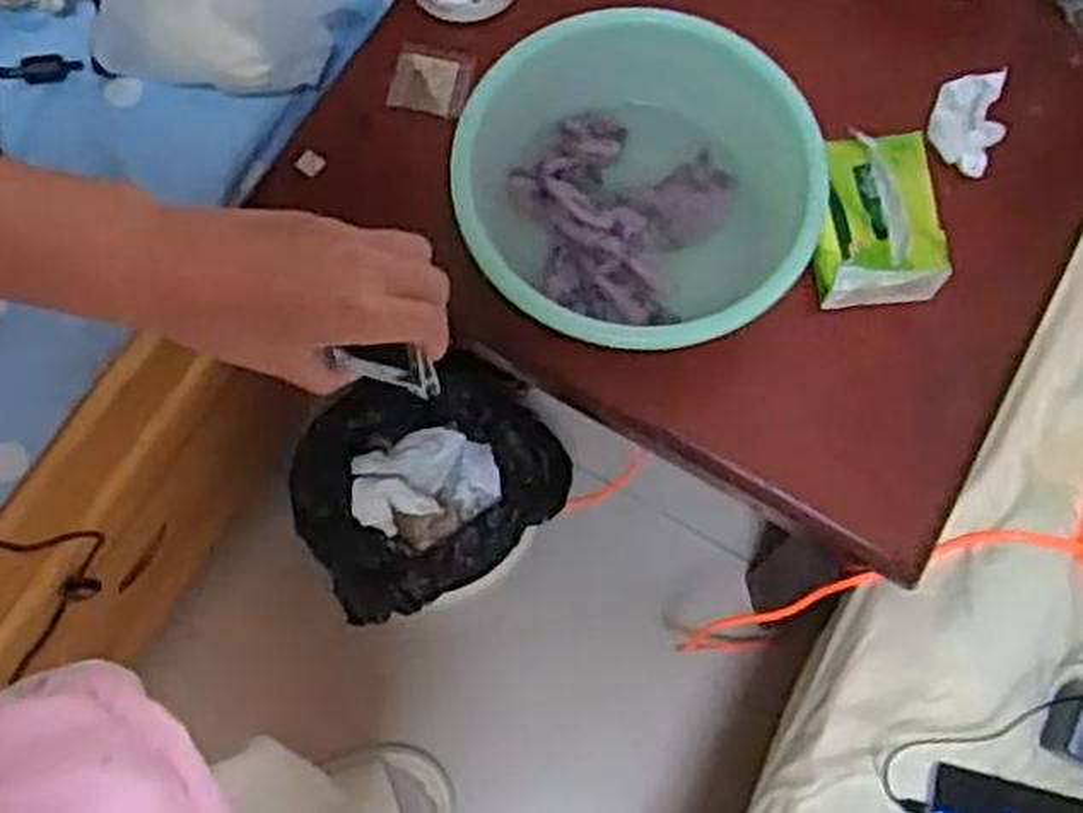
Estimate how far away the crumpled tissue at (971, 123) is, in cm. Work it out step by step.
Edges: (969, 73), (969, 178)
Actual span: about 8.3 cm
Span in the image = 178 - 73 = 105 px
Focal length: about 1100 px
Distance from the camera = focal length * actual span / span in the image = 1100 * 8.3 / 105 = 87.0 cm
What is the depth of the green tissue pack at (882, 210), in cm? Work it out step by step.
Edges: (883, 136), (883, 304)
Actual span: about 12.6 cm
Span in the image = 304 - 136 = 168 px
Distance from the camera = focal length * actual span / span in the image = 1100 * 12.6 / 168 = 82.5 cm
